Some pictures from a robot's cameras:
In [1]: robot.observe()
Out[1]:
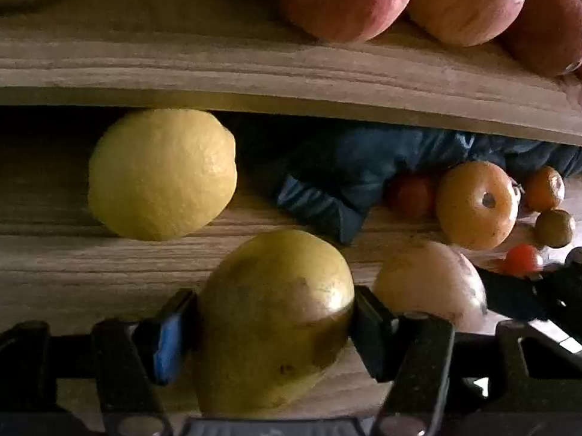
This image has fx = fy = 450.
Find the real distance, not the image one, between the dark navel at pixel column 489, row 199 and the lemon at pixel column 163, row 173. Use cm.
15.9
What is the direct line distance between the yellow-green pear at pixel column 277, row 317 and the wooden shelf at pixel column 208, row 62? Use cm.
9.4
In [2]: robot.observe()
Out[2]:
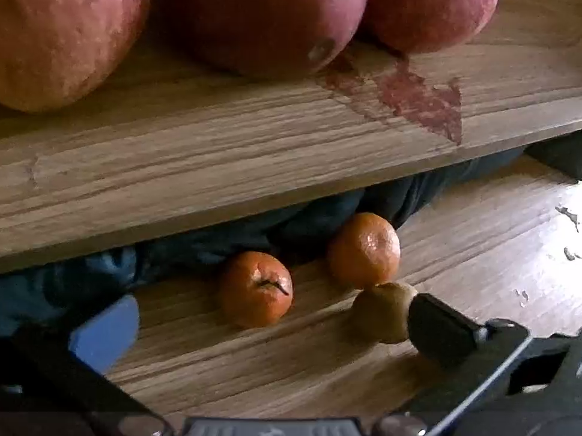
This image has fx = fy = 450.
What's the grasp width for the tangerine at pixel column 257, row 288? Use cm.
2.8
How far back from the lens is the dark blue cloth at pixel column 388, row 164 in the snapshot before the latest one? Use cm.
20.5
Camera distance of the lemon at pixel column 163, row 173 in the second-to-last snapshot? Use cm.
15.4
